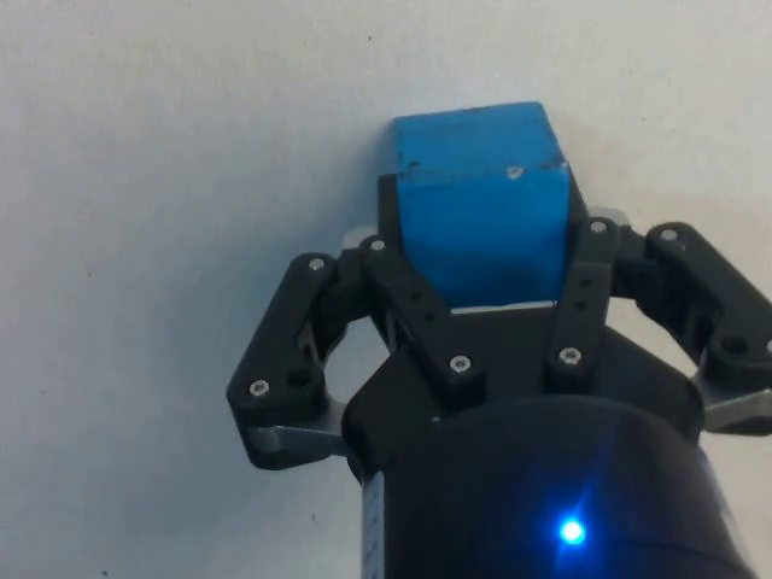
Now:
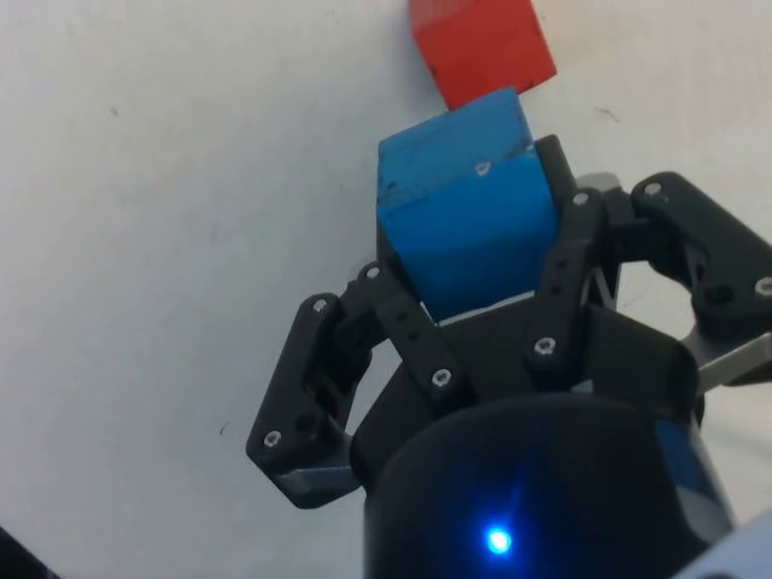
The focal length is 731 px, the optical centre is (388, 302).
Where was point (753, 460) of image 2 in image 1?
out of view
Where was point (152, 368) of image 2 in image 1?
[246, 187]
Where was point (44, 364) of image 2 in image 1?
[42, 101]
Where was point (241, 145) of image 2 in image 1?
out of view
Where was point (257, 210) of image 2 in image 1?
out of view
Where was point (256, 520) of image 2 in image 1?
[243, 495]
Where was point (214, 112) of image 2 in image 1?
out of view
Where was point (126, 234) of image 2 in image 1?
out of view
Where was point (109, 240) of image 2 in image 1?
out of view
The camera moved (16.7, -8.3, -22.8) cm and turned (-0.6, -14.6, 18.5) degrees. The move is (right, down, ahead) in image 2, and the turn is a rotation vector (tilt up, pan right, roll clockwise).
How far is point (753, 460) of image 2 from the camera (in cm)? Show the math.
Match in image 1: out of view, so can't triangulate
Depth by eye ~ 56.7 cm
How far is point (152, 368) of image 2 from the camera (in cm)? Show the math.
Match in image 1: (246, 187)
Lens distortion: small
Without the rotation = (246, 187) rotated by (0.6, 14.6, -18.5) degrees = (401, 202)
Disparity in x = 401 - 152 = 249 px
Pixels from centre = 401 - 388 = 13 px
Depth = (focal length * move right - pixels from centre * move ahead) / disparity = (731 * 16.7 - 13 * (-22.8)) / 249 = (12207.7 - (-296.4)) / 249 = 12504.1 / 249 = 50.2 cm
